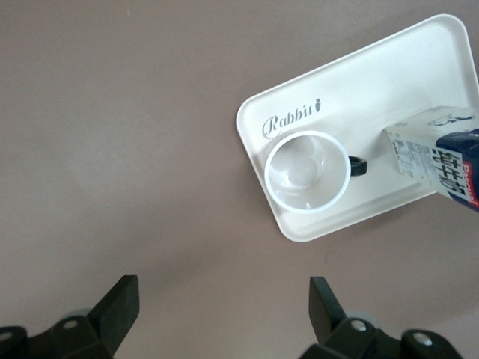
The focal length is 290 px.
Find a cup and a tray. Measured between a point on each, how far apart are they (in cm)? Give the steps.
Cup: pixel (307, 170), depth ≈ 41.1 cm
Tray: pixel (404, 66), depth ≈ 37.5 cm
Offset across the image ≈ 17.9 cm
Depth offset = 41.1 - 37.5 = 3.6 cm
Straight-line distance = sqrt(offset across the image^2 + depth offset^2) = sqrt(17.9^2 + 3.6^2) = 18.3 cm
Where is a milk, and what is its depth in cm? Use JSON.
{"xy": [441, 152], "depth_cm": 28.4}
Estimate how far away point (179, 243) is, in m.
0.445
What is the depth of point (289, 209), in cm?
33.6
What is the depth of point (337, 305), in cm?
12.0
